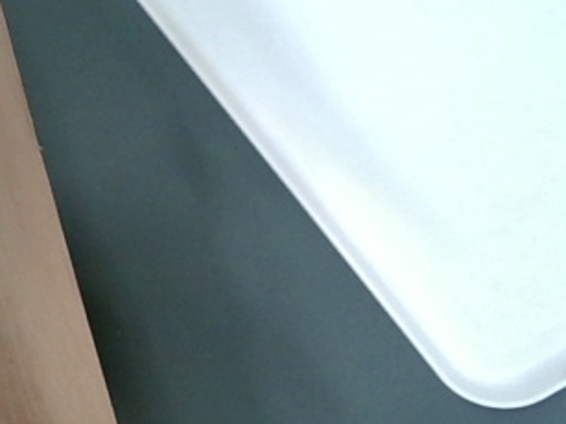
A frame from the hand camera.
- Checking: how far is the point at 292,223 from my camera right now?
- Depth: 38.7 cm.
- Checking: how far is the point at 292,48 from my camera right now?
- Depth: 36.7 cm.
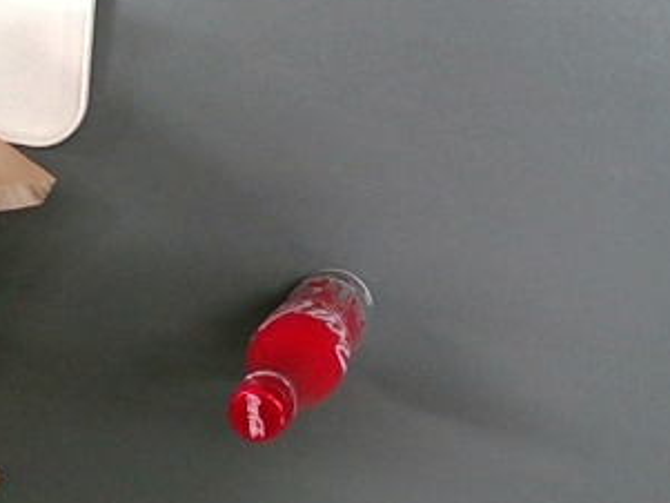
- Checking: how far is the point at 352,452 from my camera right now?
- Depth: 59.2 cm.
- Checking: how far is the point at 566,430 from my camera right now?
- Depth: 56.1 cm.
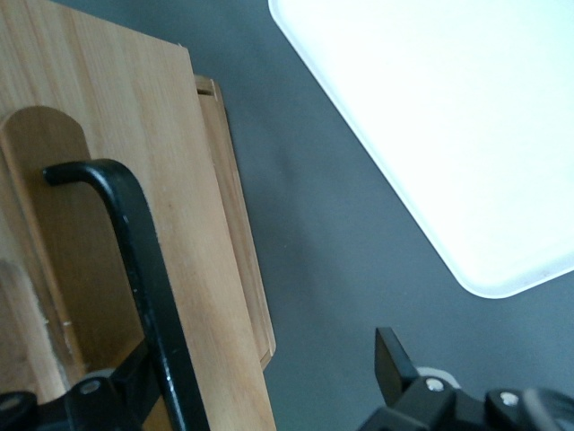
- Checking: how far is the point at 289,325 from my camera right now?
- Depth: 44.5 cm.
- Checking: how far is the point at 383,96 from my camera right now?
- Depth: 33.3 cm.
